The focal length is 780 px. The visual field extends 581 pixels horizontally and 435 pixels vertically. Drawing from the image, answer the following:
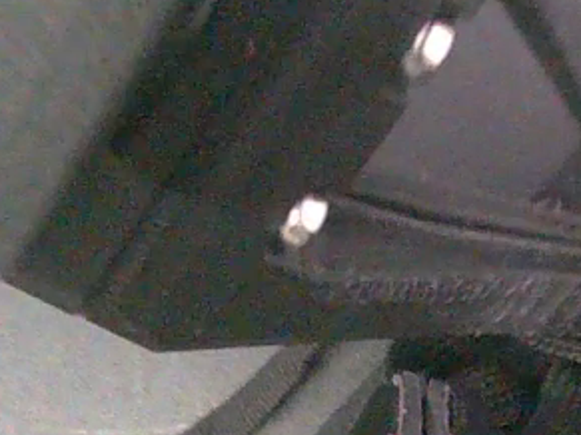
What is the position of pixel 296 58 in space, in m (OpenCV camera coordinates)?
(0.001, -0.014, 0.069)

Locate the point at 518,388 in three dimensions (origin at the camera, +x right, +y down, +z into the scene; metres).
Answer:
(0.043, 0.032, 0.145)

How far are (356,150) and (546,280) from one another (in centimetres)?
3.3

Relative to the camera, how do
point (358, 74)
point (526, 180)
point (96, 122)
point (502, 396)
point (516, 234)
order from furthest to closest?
point (526, 180)
point (502, 396)
point (516, 234)
point (358, 74)
point (96, 122)

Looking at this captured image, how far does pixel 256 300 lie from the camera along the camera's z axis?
0.273 ft

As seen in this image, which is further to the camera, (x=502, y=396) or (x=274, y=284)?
(x=502, y=396)

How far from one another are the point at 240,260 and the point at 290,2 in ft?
0.09

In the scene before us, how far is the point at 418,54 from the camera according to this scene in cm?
7.2

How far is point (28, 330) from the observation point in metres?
0.20

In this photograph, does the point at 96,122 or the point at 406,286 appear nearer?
the point at 96,122

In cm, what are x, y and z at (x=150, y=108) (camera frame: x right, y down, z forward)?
(-1.2, -0.9, 6.9)

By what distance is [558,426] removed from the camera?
142 millimetres

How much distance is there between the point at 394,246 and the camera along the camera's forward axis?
3.64 inches

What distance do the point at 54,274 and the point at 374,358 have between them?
0.12 metres

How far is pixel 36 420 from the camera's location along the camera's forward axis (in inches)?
7.64

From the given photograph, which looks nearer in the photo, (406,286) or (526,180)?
(406,286)

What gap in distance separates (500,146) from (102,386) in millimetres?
112

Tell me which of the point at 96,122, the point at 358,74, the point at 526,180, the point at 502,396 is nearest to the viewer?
the point at 96,122

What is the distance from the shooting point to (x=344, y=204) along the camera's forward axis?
0.10 meters

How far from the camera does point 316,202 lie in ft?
0.26

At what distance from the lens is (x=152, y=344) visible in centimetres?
8.3

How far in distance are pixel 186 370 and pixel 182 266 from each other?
11.8cm

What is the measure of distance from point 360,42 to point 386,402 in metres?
0.04
